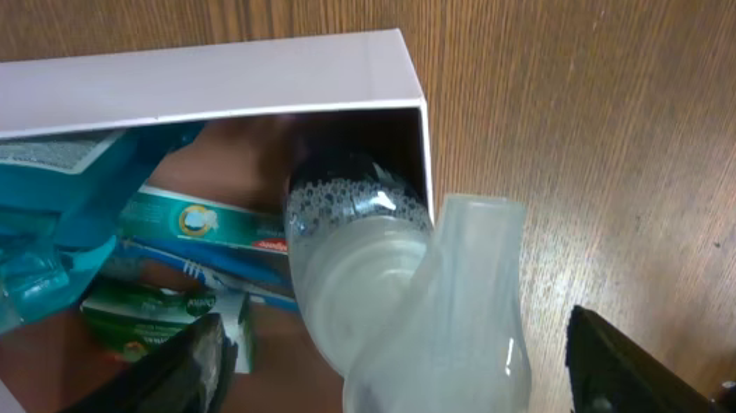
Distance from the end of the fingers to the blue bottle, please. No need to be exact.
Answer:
approximately 0.10 m
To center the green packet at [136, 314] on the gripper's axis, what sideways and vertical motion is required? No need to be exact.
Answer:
left: 0.13 m; down: 0.10 m
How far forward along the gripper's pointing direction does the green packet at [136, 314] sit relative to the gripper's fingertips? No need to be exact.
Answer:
approximately 0.12 m
